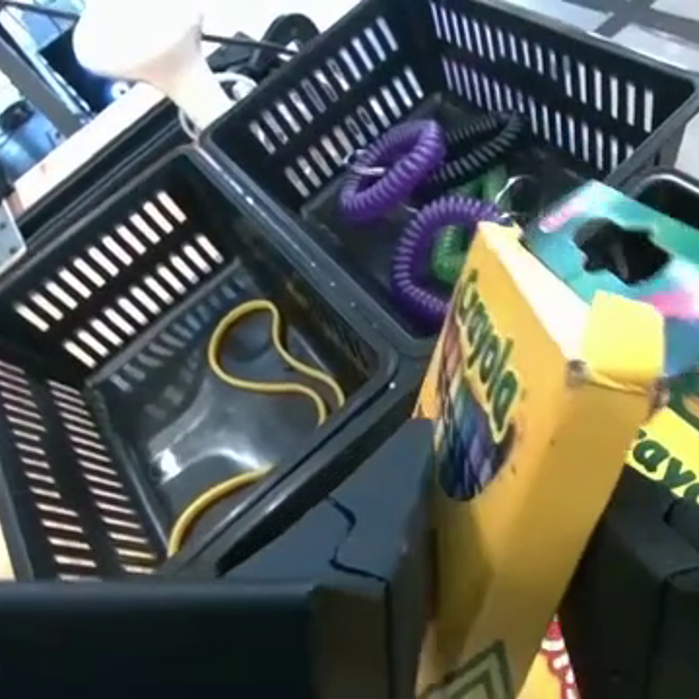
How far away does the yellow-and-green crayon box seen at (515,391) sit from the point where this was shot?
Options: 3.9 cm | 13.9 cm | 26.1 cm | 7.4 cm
7.4 cm

